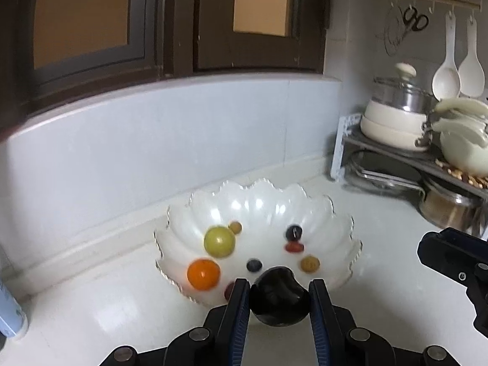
Give me the width of the green fruit, please.
a. 0.9 in
b. 3.8 in
c. 1.8 in
d. 7.9 in
c.
The white scalloped bowl and the green fruit: which of them is farther from the lens?
a. the white scalloped bowl
b. the green fruit
a.
